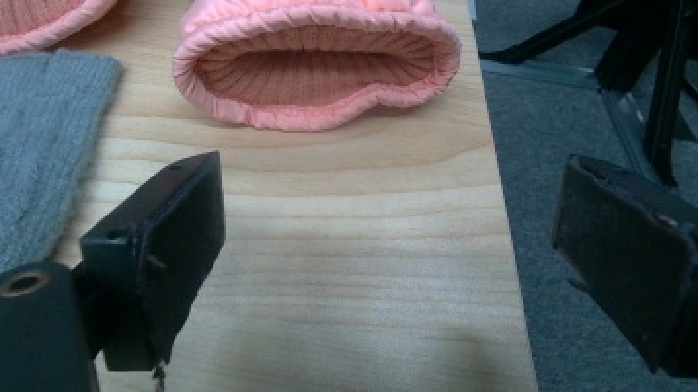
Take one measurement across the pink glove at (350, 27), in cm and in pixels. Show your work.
Real size: about 8.5 cm
Opposite edges: (182, 27), (451, 27)
Size in the image = 451 - 182 = 269 px
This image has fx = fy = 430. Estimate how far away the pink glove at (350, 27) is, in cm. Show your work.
Distance from the camera = focal length * real size / size in the image = 430 * 8.5 / 269 = 13.6 cm
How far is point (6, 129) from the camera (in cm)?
13.6
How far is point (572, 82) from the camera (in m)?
1.206
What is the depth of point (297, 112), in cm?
16.0
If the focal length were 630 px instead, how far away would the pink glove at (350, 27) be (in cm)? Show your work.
Distance from the camera = focal length * real size / size in the image = 630 * 8.5 / 269 = 19.9 cm
